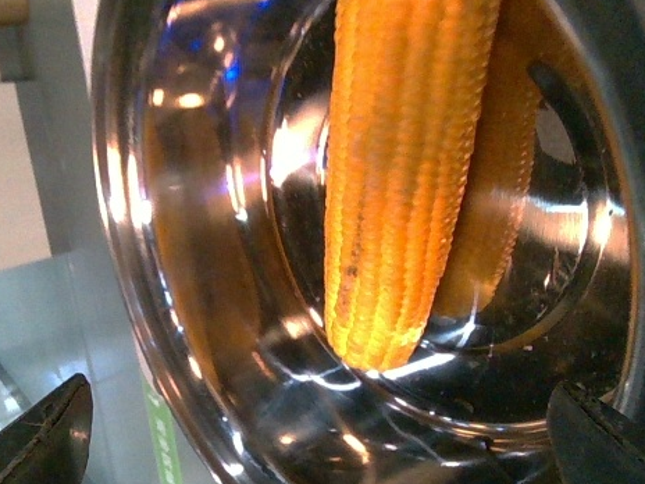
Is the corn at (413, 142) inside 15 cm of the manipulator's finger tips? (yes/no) Yes.
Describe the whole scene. An orange-yellow ear of corn lies in a shiny, reflective metal container that fills most of the view. Bright highlights and reflections show on its curved sides. Dark gripper fingertips poke in at the lower left and lower right corners, and a pale grey surface is visible on the left.
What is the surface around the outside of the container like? On the left there is a smooth, pale grey surface, with a strip of green near the bottom.
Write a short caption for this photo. An ear of corn rests inside a shiny metal bowl, seen from a gripper's camera.
